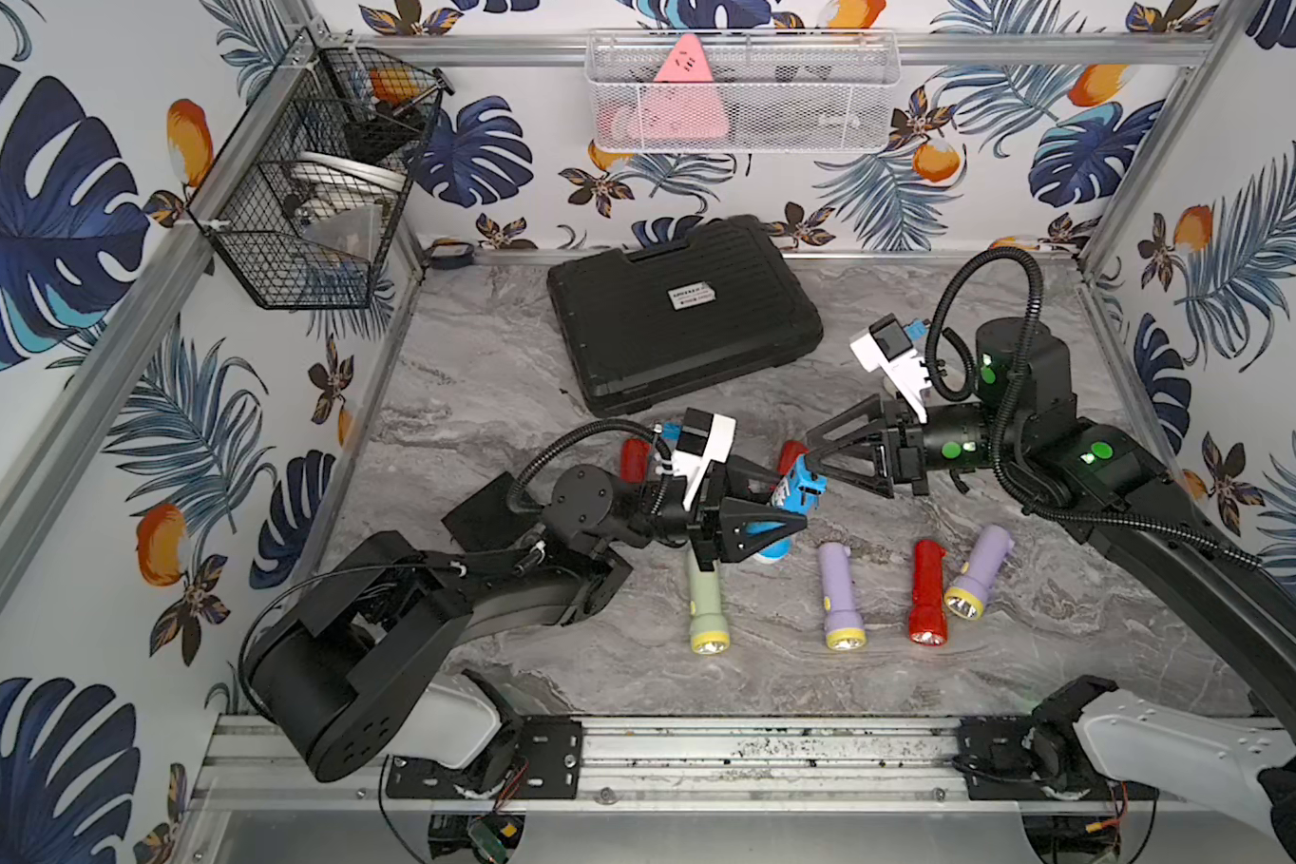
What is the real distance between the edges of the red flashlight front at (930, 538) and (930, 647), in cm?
12.7
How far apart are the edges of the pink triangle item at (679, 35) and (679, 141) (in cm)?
13.0
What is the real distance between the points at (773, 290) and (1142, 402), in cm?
60.6
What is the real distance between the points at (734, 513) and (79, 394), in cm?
55.5
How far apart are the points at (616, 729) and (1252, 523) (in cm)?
82.3
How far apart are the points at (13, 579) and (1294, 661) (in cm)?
86.3
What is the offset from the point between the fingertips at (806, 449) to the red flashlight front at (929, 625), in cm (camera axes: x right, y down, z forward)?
16.3, 23.0, 16.4
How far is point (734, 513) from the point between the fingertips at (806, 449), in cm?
9.0
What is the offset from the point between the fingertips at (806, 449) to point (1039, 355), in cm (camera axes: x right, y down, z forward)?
16.4, -9.0, -11.4
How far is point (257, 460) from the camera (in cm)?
86.3
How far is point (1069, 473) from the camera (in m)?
0.527
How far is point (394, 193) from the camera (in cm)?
82.4
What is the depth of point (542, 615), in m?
0.604
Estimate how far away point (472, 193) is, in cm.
118.5
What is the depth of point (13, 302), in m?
0.552
